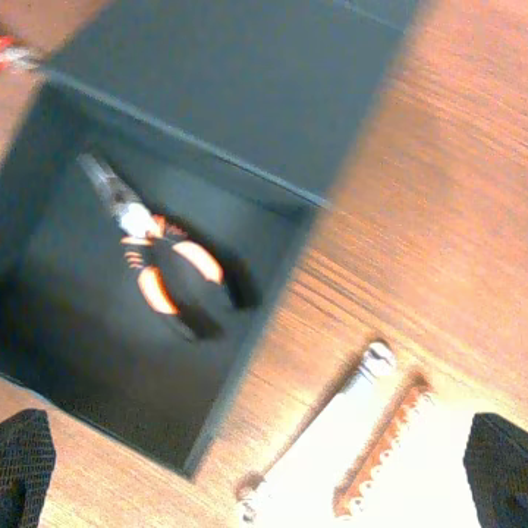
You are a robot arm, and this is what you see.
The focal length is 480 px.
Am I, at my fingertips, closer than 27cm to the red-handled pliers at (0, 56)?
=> No.
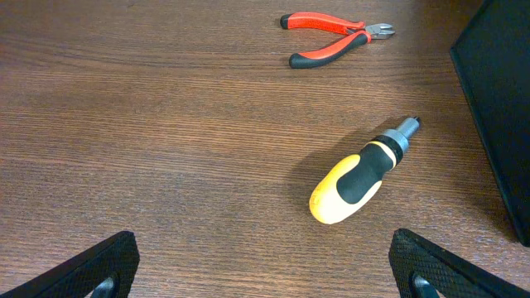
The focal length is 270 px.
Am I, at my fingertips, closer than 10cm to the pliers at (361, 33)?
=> No.
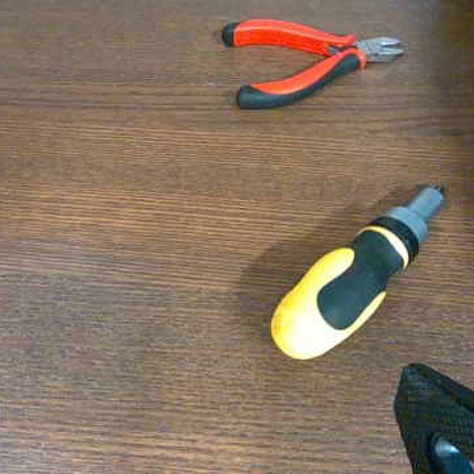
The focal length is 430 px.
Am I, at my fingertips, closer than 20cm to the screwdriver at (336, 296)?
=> Yes.
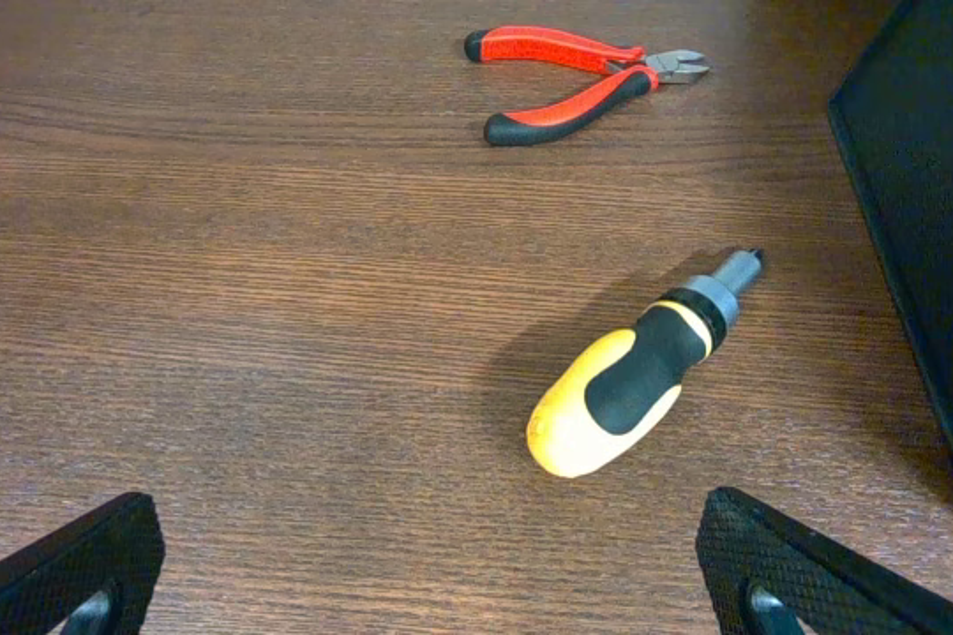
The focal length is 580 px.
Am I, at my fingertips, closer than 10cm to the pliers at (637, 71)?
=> No.
